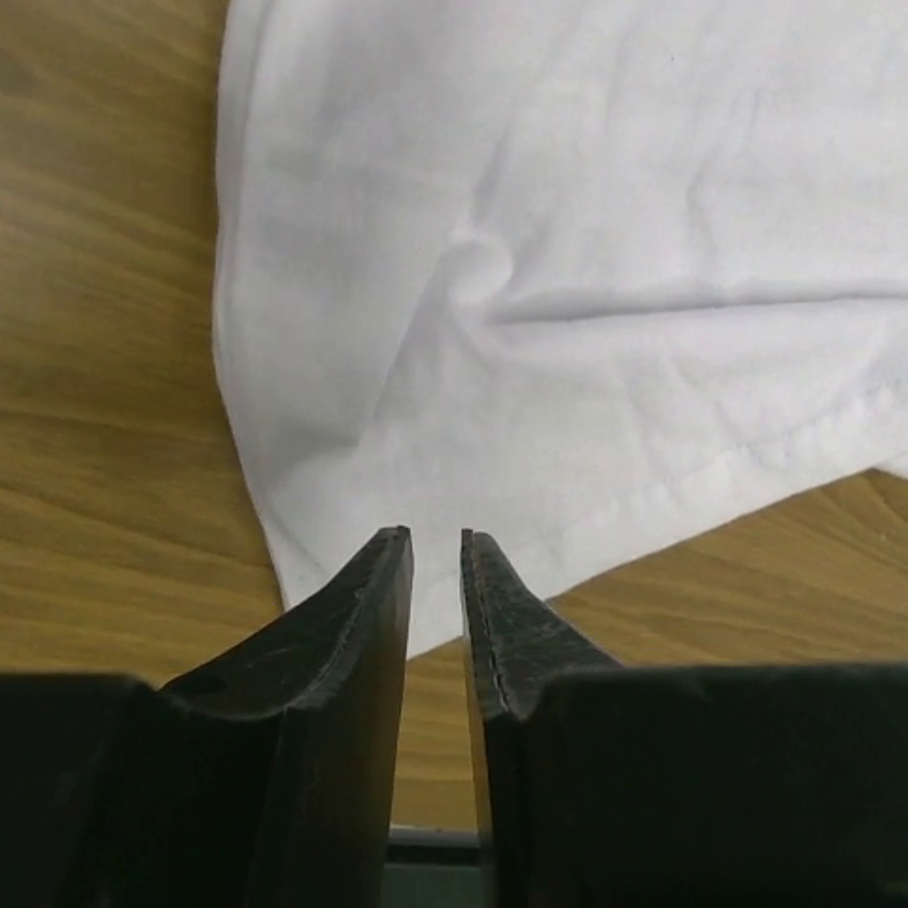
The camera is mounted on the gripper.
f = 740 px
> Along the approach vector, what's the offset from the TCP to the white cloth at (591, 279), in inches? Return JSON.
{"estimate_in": 2.4}
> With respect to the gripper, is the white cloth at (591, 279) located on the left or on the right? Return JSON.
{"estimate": "right"}
